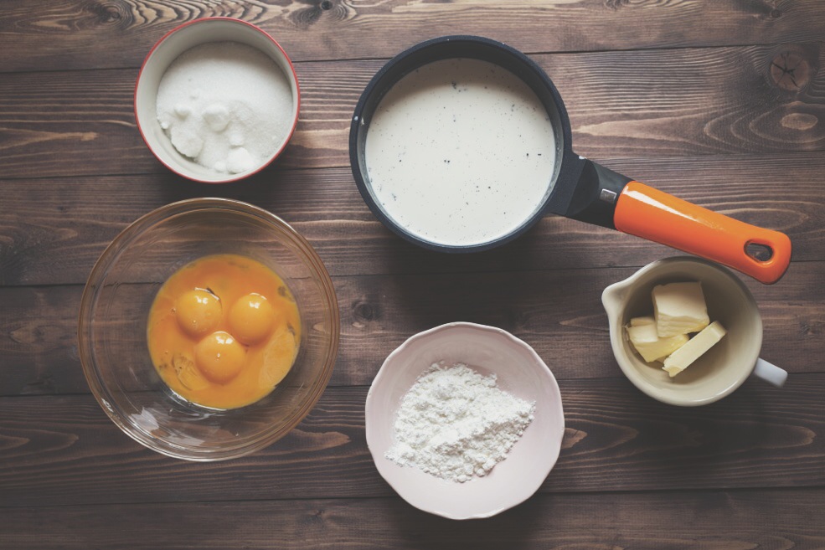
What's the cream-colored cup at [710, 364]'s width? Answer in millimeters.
~110 millimeters
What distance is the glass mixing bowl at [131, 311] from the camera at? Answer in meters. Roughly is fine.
~0.74 meters
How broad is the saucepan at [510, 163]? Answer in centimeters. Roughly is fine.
~15 centimeters
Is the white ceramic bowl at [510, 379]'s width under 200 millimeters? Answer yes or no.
yes
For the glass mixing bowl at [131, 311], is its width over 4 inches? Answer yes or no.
yes
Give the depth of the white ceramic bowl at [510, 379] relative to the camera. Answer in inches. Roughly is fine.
~29 inches
